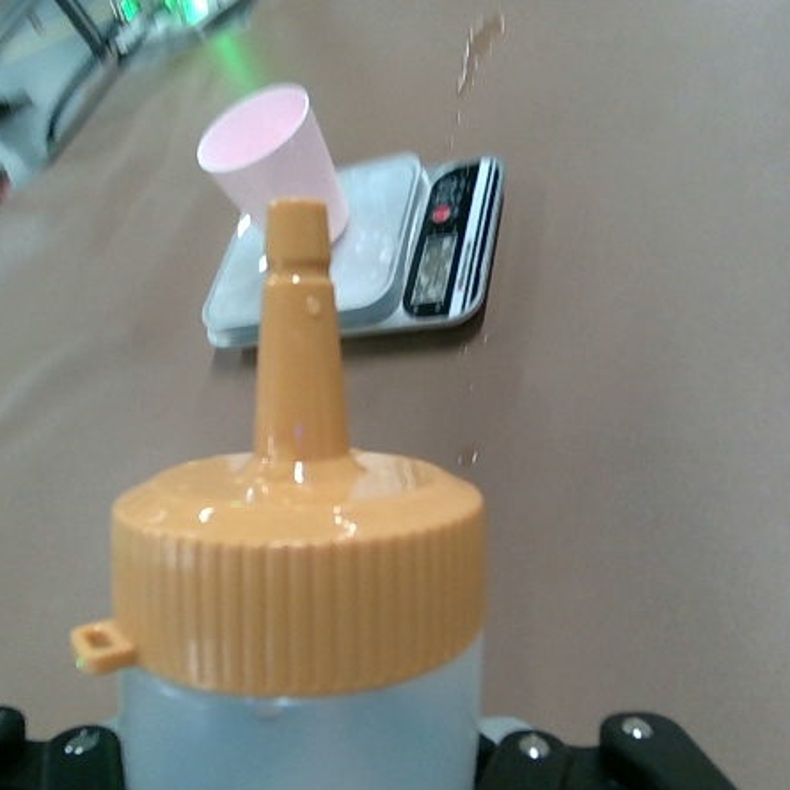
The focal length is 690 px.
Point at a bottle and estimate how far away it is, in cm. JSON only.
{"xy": [292, 634], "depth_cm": 7.9}
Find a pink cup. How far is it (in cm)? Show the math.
Position in the image: (263, 151)
Endpoints: (225, 192), (328, 153)
Apparent span = √((328 − 225)² + (192 − 153)²) = 110 px
Physical span ≈ 6.7 cm
Distance from the camera = focal length × physical span ÷ apparent span = 690 × 6.7 ÷ 110 = 42.0 cm
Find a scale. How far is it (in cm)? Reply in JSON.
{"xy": [410, 270], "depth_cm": 43.6}
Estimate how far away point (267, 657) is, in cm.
7.9
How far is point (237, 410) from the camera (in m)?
0.463
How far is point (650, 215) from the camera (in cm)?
41.1
